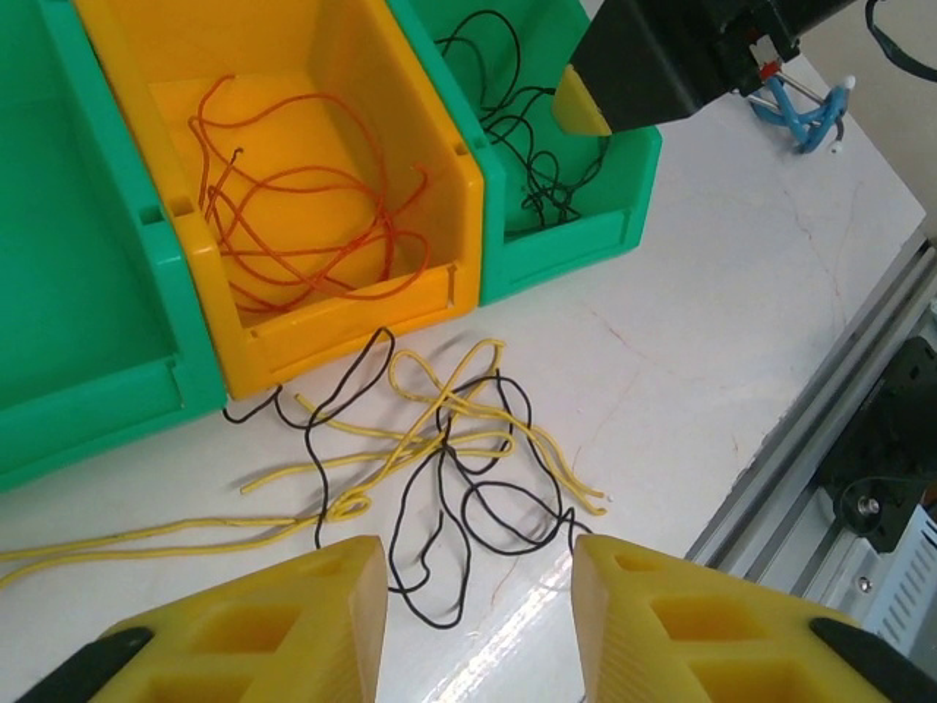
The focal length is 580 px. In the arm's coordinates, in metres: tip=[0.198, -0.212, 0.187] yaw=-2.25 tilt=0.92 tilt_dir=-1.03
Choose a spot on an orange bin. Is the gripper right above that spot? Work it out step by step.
Orange bin: at (167, 50)
Spot straight below the gripper: (309, 580)
Error right in the picture ≈ -0.092 m
Error up in the picture ≈ 0.227 m
Picture right, in the arm's axes = (cos(yaw), sin(yaw)) = (cos(-2.25), sin(-2.25)) = (-0.628, -0.778)
Picture up, in the arm's axes = (-sin(yaw), cos(yaw)) = (0.778, -0.628)
Move = error right × picture right + error up × picture up = -0.092 × (-0.628, -0.778) + 0.227 × (0.778, -0.628) = (0.234, -0.071) m
Goal = tip + move = (0.198, -0.212) + (0.234, -0.071) = (0.432, -0.283) m
Length of the move = √(0.234² + (-0.071)²) = 0.245 m
Lined up (within 0.02 m)? 0.245 ≥ 0.02, so no
